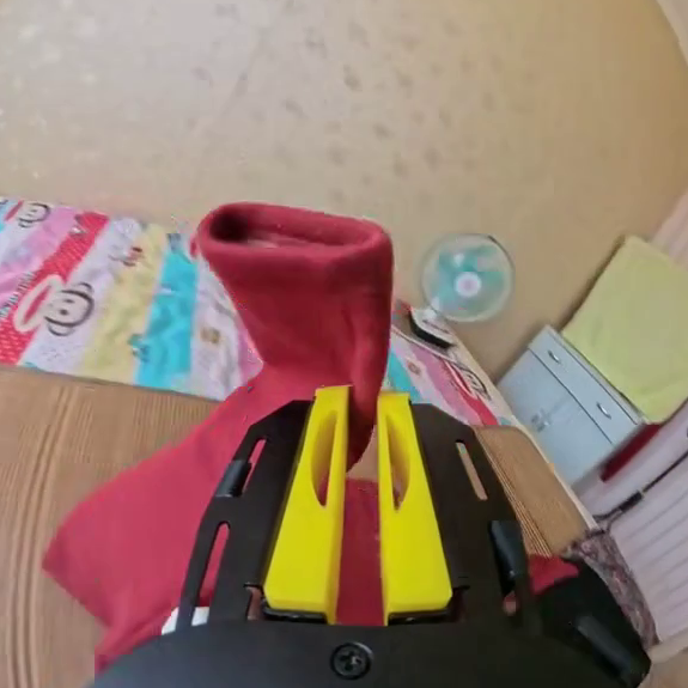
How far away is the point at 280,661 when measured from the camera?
0.039 metres

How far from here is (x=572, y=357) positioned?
2136mm

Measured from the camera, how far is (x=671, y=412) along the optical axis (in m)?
1.601

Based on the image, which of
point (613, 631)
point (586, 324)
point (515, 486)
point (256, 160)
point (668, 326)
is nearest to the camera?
point (613, 631)

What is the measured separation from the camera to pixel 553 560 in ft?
2.335

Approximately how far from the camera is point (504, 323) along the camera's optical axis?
7.434 ft

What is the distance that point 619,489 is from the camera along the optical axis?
1941mm

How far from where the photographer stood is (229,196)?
136.8 centimetres

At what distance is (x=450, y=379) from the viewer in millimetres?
1407

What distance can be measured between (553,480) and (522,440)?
215mm

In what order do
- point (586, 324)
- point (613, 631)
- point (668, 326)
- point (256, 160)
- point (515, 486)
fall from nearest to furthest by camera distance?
point (613, 631) → point (515, 486) → point (256, 160) → point (668, 326) → point (586, 324)

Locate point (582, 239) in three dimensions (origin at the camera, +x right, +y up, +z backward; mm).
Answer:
(1651, 803, -1988)

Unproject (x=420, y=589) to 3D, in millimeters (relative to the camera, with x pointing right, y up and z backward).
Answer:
(15, -50, -56)

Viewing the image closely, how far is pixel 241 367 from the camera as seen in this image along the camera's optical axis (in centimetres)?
89.0

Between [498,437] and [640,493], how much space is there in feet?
6.332

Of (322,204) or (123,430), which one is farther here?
(322,204)

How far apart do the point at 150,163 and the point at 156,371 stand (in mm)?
1013

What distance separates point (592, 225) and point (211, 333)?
2.482 meters

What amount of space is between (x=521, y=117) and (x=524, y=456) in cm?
168.9

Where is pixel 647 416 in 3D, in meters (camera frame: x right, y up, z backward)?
(2.131, -0.425, -1.725)

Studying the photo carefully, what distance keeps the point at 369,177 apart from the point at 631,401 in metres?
2.270

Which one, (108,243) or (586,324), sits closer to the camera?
(108,243)

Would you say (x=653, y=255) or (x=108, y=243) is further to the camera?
(x=653, y=255)
